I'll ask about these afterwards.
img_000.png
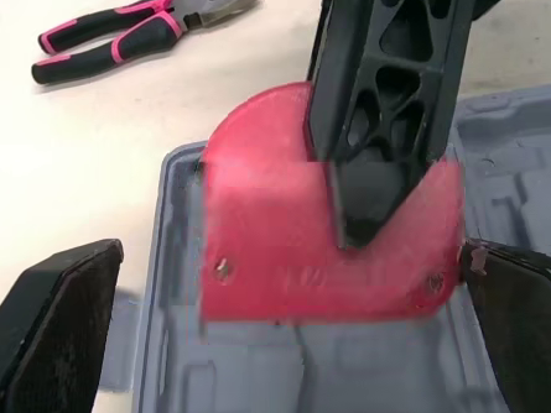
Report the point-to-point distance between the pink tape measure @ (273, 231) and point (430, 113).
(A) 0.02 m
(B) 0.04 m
B
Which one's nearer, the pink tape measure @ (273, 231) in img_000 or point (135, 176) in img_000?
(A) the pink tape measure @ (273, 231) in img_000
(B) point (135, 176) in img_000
A
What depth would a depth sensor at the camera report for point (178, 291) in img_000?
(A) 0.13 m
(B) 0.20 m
B
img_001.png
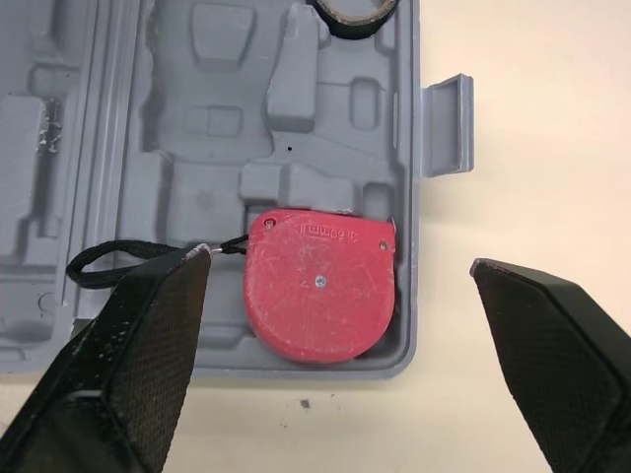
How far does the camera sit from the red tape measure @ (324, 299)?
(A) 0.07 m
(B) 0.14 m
B
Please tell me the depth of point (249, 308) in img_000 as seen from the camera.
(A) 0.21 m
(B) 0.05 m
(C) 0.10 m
C
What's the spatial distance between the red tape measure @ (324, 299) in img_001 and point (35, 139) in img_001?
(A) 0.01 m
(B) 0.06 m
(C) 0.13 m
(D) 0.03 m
C
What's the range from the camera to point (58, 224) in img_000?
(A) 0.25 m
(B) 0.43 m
A
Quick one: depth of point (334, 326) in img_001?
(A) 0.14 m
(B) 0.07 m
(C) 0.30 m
A
